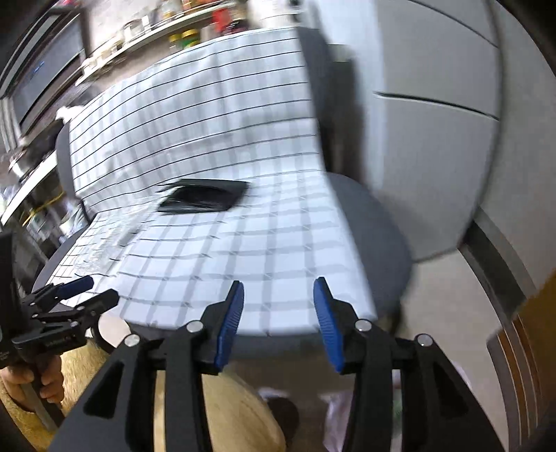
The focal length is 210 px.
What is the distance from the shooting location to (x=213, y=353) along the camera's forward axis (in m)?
0.067

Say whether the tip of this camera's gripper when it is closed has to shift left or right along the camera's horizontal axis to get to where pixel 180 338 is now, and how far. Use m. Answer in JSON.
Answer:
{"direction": "left", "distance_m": 0.037}

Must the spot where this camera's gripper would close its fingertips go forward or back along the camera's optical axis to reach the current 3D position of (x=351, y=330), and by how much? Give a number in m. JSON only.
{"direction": "back", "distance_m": 0.054}

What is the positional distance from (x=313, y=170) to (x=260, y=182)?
0.374ft

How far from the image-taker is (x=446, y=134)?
37.7 centimetres

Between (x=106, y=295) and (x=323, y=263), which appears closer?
(x=106, y=295)

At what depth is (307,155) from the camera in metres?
0.428

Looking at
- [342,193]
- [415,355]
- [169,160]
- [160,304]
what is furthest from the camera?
[169,160]

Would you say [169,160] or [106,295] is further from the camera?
[169,160]

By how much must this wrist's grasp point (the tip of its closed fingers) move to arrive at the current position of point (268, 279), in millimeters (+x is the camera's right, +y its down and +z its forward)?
(-11, 13, 102)

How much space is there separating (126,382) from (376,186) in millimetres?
569

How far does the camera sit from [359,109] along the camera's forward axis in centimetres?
47.3

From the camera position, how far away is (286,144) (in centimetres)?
41.8

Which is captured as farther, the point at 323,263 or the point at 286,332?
the point at 323,263

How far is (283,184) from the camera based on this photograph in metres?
0.412

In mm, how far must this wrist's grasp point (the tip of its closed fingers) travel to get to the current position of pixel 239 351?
100

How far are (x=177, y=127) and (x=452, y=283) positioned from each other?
102.4 cm

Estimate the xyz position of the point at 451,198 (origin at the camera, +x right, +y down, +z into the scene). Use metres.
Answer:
(0.562, -0.119, 0.517)

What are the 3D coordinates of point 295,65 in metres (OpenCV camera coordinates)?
(0.036, -0.343, 0.335)

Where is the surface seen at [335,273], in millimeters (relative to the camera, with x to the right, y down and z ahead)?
(61, 41, 219)

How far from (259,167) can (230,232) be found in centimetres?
20.4

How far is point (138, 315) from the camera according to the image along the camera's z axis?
0.680ft

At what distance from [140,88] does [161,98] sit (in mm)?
70

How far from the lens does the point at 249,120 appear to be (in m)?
0.392

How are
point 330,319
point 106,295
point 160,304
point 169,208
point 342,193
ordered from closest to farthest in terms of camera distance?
1. point 330,319
2. point 106,295
3. point 160,304
4. point 342,193
5. point 169,208

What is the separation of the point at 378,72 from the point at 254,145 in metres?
0.319

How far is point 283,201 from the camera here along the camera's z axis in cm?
35.5
